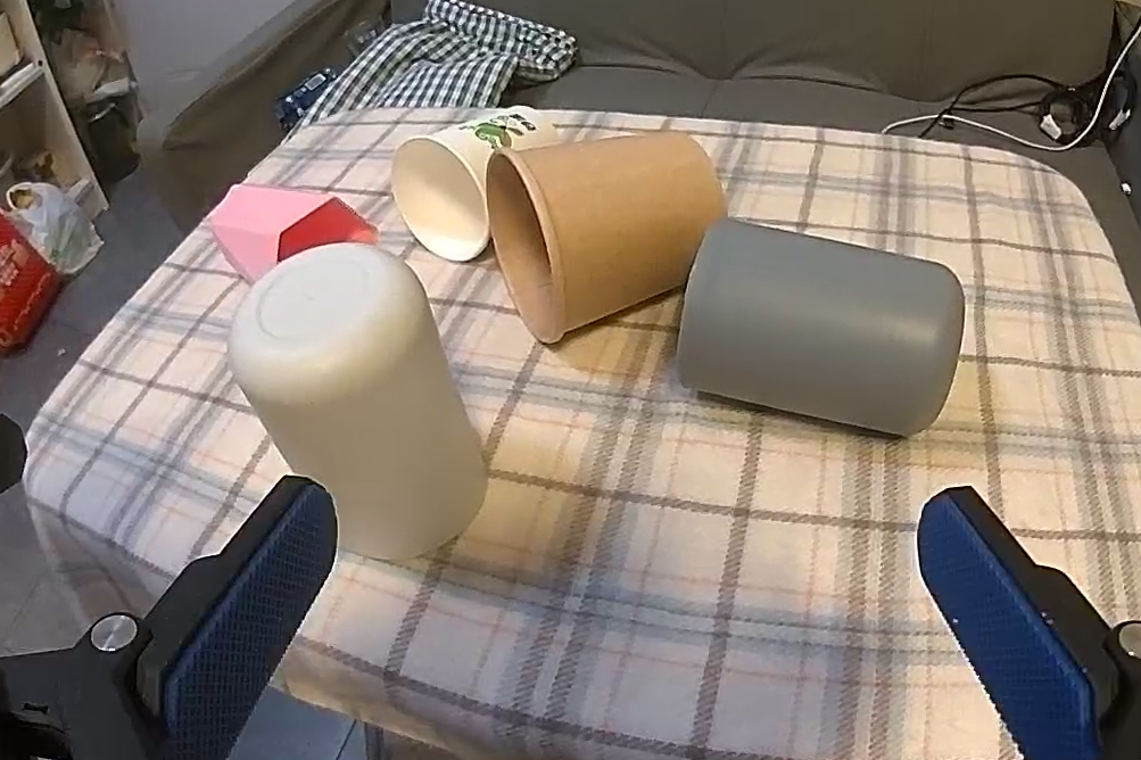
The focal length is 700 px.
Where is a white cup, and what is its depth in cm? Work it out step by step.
Location: (437, 173)
Endpoints: (416, 237), (498, 110)
Size in the image = √((498 − 416)² + (237 − 110)²) = 151 px
Real size ≈ 8.4 cm
Depth = focal length × real size / size in the image = 700 × 8.4 / 151 = 38.9 cm
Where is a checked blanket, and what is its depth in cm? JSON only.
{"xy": [684, 594], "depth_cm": 22.6}
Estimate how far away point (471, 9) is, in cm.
104.2
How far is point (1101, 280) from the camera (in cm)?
32.9
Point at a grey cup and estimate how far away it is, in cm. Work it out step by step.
Location: (791, 322)
Endpoints: (802, 414), (839, 242)
Size in the image = √((839 − 802)² + (414 − 242)²) = 176 px
Real size ≈ 6.6 cm
Depth = focal length × real size / size in the image = 700 × 6.6 / 176 = 26.2 cm
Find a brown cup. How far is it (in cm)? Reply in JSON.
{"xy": [595, 224], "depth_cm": 27.9}
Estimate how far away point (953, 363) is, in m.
0.232
